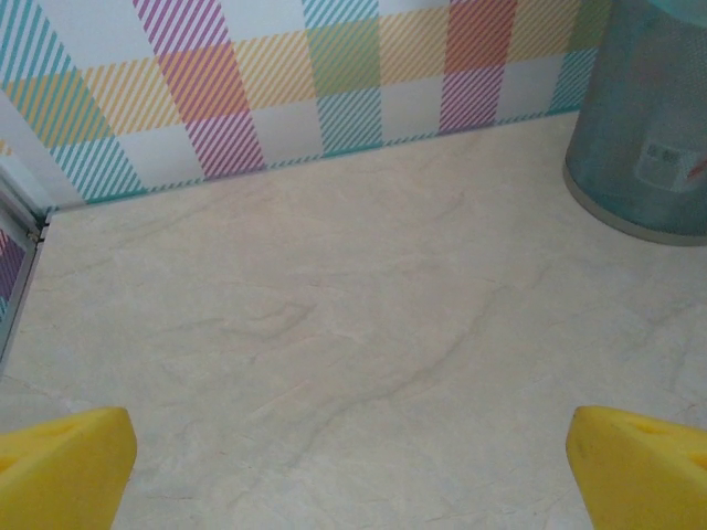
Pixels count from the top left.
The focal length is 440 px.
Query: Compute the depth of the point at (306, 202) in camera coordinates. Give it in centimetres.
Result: 56.1 centimetres
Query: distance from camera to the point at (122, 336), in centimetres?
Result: 45.5 centimetres
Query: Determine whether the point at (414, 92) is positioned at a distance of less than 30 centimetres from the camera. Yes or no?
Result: No
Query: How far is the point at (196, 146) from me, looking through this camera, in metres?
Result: 0.588 metres
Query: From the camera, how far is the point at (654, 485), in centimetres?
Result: 6.9 centimetres
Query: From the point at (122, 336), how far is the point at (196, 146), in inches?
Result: 10.8 inches
